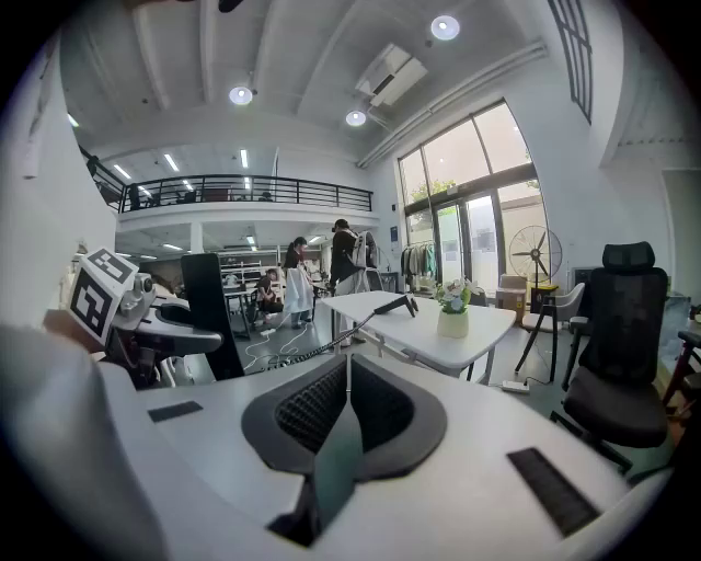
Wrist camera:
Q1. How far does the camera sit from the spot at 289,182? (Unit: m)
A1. ~4.312 m

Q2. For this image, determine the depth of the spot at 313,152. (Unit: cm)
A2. ~461.4 cm

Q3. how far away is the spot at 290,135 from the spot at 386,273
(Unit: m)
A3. ~5.288 m

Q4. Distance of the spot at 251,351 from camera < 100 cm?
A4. no

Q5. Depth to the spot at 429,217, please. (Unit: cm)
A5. ~403.5 cm

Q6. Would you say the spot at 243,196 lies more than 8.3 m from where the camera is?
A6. no

